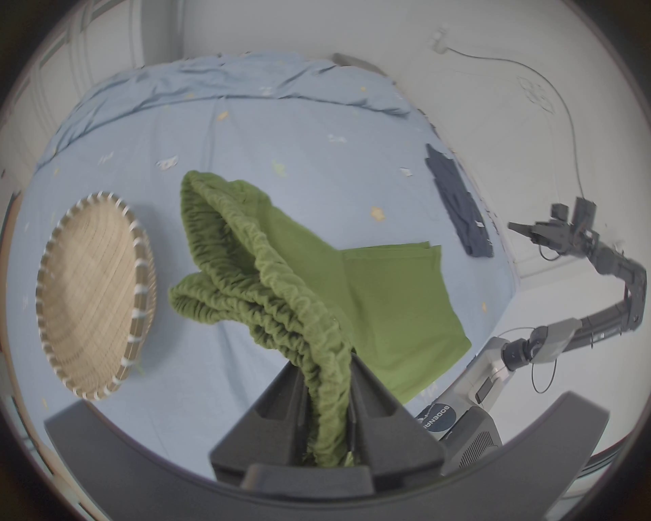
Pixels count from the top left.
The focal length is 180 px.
### How far does the point at x=423, y=361 lie from the point of view of this shot in centimeters?
26.5 centimeters

### I need to know if the point at x=483, y=207 is closer than 47 centimeters to the camera. Answer yes or no.
no

### Work out whether the point at x=460, y=165 or the point at x=358, y=310 is the more distant one.
the point at x=460, y=165

### What's the range from the camera to the point at x=438, y=367 in centimeters?
27.2 centimeters

### Camera-to-point at x=302, y=250 range in centimeters?
26.3 centimeters

### Please give distance of the point at x=438, y=367 from the point at x=302, y=250. Report lengths in centimeters.
33.8 centimeters

### Calculate the distance from the point at x=423, y=361 to the point at x=196, y=332. Report lengths in centimeters.
37.0 centimeters

### Quick check: how far is the point at x=358, y=310 from the point at x=483, y=207 in centimeters?
85.3 centimeters

